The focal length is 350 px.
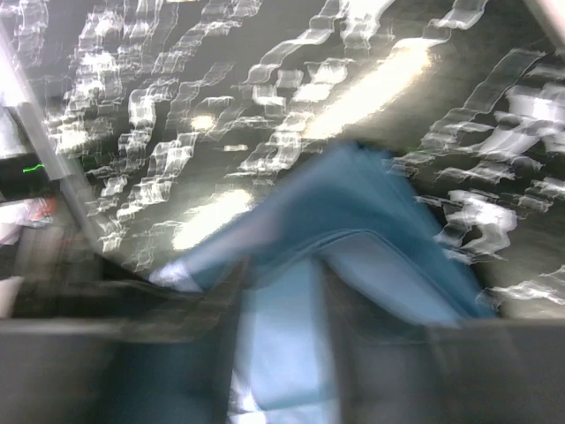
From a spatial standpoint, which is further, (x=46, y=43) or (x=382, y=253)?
(x=46, y=43)

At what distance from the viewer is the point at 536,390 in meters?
0.03

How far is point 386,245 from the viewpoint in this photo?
194mm

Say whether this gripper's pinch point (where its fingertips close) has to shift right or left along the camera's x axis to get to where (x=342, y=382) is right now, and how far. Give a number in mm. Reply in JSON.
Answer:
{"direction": "right", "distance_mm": 18}

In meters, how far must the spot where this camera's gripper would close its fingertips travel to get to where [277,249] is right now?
0.07

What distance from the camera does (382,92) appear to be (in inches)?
7.43

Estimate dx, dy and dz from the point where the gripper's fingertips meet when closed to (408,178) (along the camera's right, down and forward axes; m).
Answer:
(0.070, -0.040, 0.043)

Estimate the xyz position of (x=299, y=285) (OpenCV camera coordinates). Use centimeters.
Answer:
(0.9, 4.5, 22.4)

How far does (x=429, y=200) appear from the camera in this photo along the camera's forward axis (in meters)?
0.19

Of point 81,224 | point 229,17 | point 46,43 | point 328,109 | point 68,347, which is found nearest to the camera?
point 68,347

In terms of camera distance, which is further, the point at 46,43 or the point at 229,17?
the point at 46,43

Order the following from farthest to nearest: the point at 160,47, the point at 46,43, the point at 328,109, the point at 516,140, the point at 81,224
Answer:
the point at 81,224, the point at 46,43, the point at 160,47, the point at 328,109, the point at 516,140

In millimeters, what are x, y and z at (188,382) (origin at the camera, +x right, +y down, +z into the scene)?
(-19, 33, 67)

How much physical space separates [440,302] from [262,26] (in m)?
0.20

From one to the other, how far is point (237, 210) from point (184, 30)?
0.14 meters

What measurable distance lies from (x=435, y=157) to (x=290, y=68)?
0.343 ft

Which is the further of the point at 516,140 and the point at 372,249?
the point at 372,249

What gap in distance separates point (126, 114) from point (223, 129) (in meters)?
0.13

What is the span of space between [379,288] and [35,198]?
486 millimetres

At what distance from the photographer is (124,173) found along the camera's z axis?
14.01 inches

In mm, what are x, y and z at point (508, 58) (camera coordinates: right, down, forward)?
(100, -71, 154)

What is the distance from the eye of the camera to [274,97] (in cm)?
22.9

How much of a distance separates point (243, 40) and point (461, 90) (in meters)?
0.14

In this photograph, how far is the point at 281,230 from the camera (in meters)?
0.22

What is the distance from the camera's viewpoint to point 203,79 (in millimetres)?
263

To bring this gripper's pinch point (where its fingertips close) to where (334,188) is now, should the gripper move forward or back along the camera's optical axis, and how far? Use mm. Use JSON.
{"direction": "forward", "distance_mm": 50}

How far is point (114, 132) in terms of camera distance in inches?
13.80
